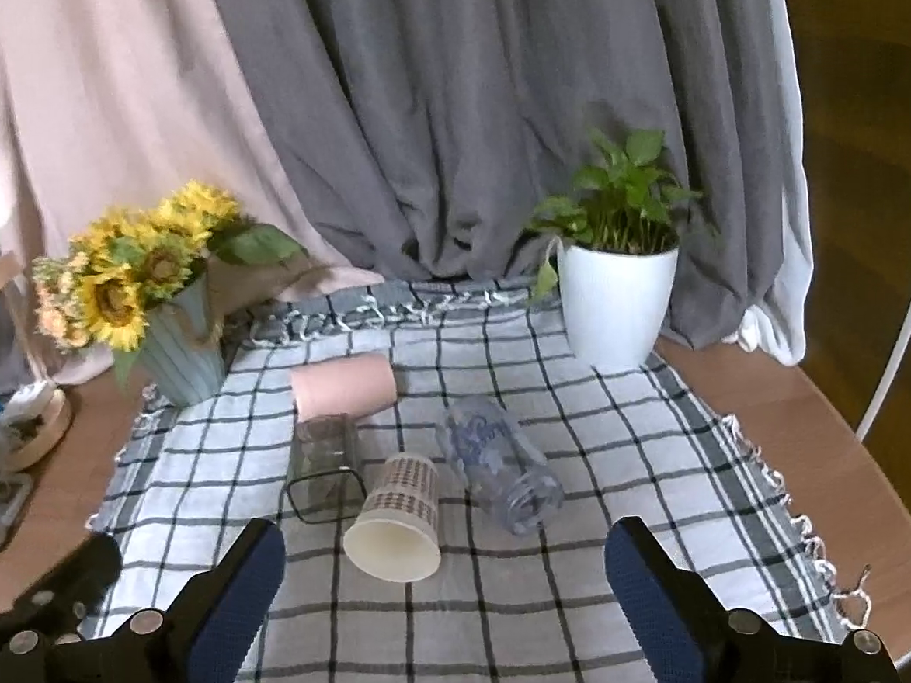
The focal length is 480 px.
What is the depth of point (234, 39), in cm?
46.0
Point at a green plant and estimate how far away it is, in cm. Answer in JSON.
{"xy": [629, 182], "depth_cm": 39.8}
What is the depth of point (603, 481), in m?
0.417
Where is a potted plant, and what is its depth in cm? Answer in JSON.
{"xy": [616, 234], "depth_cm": 49.1}
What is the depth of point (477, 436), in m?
0.389
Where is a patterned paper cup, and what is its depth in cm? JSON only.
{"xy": [391, 539], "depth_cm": 33.7}
